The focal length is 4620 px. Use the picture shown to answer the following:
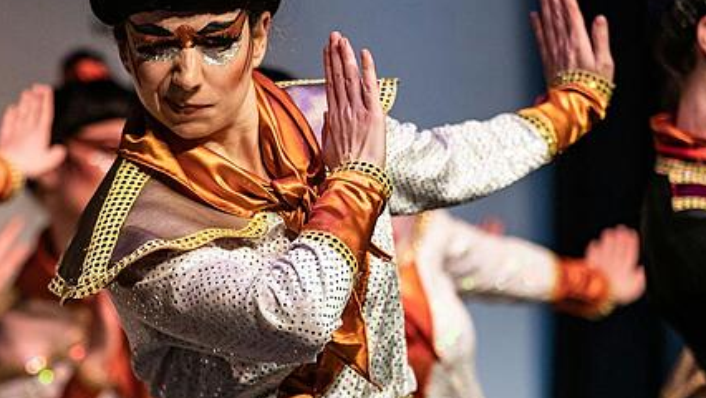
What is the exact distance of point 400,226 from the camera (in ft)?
30.5

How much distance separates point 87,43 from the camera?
41.6 ft

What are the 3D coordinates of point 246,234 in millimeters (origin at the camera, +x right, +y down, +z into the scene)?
(-142, 47, 6124)

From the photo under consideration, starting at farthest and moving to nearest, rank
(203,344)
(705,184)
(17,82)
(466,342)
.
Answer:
(17,82) → (466,342) → (705,184) → (203,344)

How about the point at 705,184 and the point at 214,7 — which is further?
the point at 705,184

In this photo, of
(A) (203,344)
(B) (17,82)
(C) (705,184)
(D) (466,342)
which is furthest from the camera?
(B) (17,82)

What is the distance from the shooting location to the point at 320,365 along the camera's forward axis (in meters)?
6.28

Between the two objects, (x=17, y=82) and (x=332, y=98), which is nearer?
(x=332, y=98)

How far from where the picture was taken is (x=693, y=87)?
808 cm

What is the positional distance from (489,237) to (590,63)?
3.13 meters

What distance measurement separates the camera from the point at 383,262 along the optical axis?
251 inches

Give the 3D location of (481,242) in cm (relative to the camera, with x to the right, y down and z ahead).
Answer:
(28, 9, 999)

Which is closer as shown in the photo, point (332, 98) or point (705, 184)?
point (332, 98)

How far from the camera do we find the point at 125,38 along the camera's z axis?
6.26 metres

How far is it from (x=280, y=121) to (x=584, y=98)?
2.26ft

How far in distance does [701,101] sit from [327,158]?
6.63ft

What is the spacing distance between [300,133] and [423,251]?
10.2 feet

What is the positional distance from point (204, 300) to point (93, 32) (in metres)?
6.80

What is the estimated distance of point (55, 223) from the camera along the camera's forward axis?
10.6 meters

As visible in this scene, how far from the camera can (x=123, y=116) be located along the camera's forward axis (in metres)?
10.3

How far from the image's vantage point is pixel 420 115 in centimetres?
1221

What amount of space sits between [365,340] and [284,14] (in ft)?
1.66

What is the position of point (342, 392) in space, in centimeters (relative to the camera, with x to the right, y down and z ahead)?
(-1, 26, 630)
